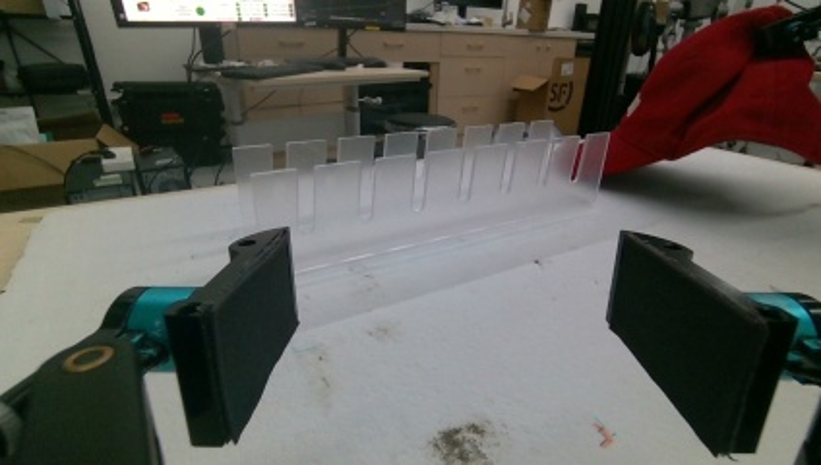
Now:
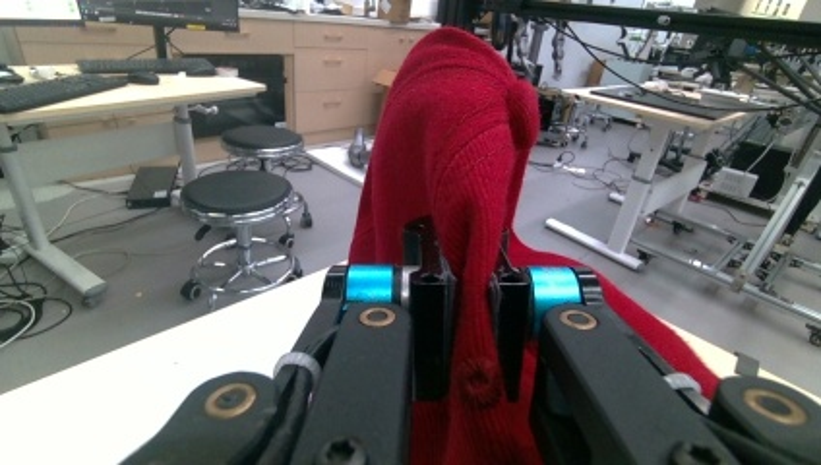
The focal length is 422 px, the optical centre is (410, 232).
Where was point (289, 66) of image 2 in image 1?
[434, 73]
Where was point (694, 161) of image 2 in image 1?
out of view
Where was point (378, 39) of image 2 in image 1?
[516, 47]
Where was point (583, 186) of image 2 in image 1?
hidden
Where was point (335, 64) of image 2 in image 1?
[475, 71]
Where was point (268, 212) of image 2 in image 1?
hidden
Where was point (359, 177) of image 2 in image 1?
hidden
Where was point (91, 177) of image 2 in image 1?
hidden
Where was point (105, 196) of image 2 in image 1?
hidden
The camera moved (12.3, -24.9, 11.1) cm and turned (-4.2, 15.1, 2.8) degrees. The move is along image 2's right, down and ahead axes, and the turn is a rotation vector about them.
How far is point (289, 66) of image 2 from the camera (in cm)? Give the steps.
In image 1: (434, 73)
Lens distortion: small
With the camera's turn undone = (434, 73) rotated by (4.2, -15.1, -2.8) degrees = (311, 34)
Parallax in y = 34 - 66 = -32 px
Pixels from centre = 34 - 232 = -198 px
Depth = (focal length × move down - pixels from centre × move ahead) / parallax = (422 × (-24.9) - (-198) × 11.1) / (-32) = (-10507.8 - (-2197.8)) / (-32) = -8310 / (-32) = 259.7 cm
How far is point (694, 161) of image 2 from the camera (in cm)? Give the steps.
In image 1: out of view, so can't triangulate
Depth by eye ≈ 223.4 cm
